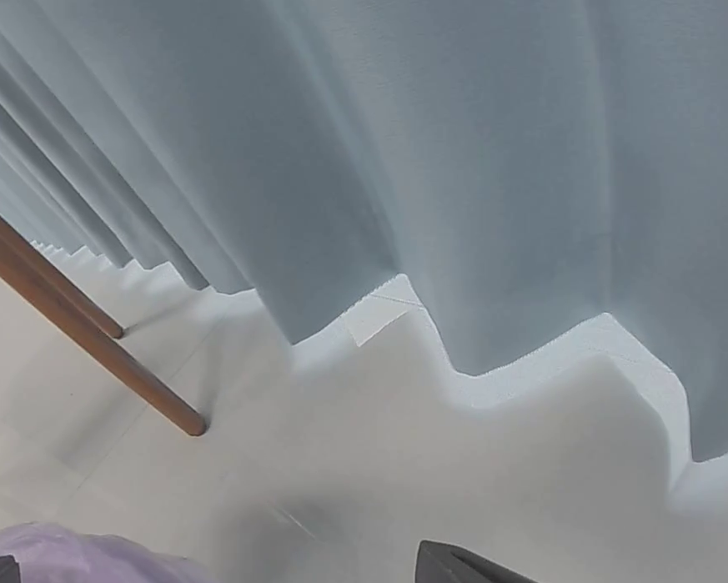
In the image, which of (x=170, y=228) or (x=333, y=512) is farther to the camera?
(x=170, y=228)

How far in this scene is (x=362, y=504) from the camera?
33.5 cm

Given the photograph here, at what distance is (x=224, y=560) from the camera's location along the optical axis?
12.91 inches

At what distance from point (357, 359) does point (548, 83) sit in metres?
0.308

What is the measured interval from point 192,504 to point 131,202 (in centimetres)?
40.8

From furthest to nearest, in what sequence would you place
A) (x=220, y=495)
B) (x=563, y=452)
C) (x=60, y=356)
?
(x=60, y=356), (x=220, y=495), (x=563, y=452)

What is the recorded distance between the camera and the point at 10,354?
2.745 ft

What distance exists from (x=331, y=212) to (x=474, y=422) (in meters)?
0.222

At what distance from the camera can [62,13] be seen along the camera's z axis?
0.236 metres

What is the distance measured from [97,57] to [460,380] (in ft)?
1.300

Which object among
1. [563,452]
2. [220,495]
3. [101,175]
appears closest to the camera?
[563,452]

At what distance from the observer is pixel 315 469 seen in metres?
0.373

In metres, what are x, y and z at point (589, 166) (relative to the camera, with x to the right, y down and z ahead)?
(0.142, -0.077, 0.264)

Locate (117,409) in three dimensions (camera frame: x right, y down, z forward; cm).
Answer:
(-35.6, 17.1, 54.3)

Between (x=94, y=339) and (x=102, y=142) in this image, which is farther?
(x=102, y=142)

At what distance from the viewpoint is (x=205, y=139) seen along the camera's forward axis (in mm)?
324

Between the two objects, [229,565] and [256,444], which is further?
[256,444]

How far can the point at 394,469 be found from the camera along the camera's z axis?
35.0cm

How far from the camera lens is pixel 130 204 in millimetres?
535

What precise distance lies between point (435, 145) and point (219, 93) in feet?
0.589

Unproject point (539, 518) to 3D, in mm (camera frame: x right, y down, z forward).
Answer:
(132, 151, 283)

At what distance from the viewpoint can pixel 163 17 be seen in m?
0.268

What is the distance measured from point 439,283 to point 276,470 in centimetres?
23.0
